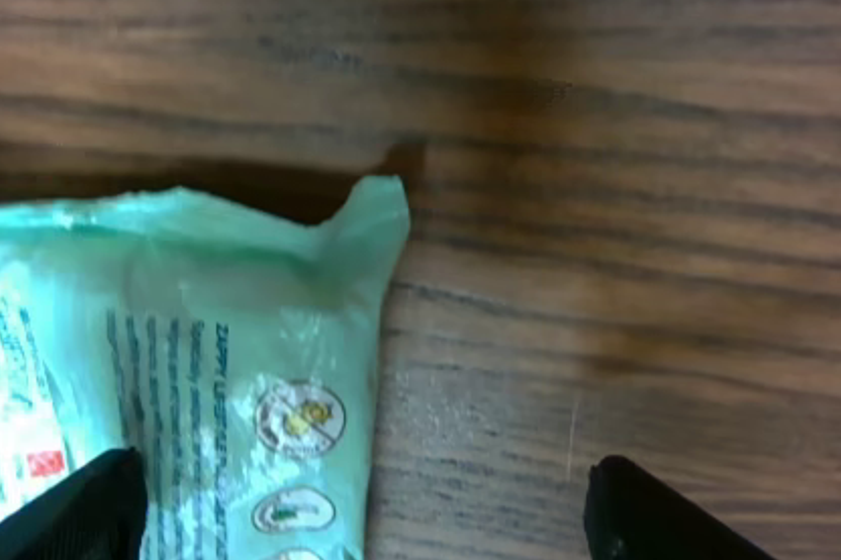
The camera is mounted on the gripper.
Quick one: is the teal pouch near [144, 320] leftward of the tool tip? Answer in JSON. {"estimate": true}
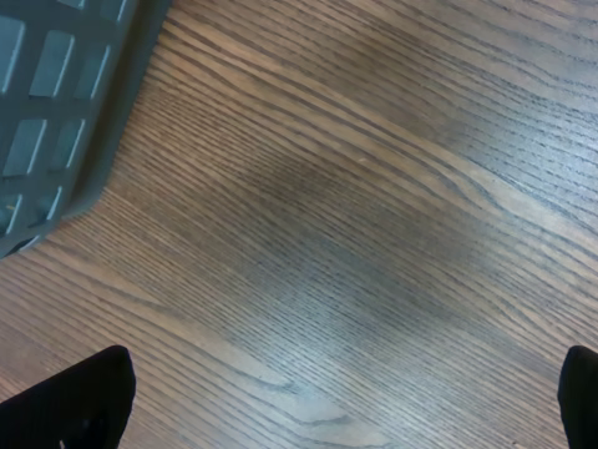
Quick one: is the grey plastic basket near [44, 57] leftward of the tool tip? Answer in JSON. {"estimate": true}
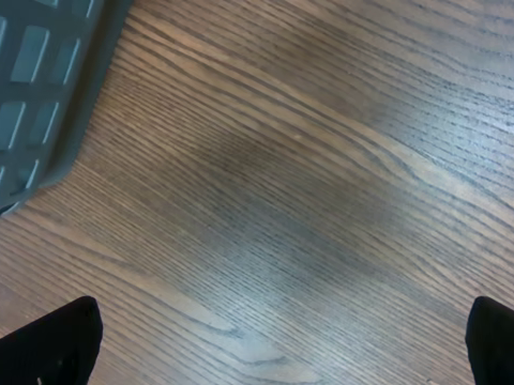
Quick one: is the grey plastic basket near [24, 49] leftward of the tool tip? Answer in JSON. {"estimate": true}
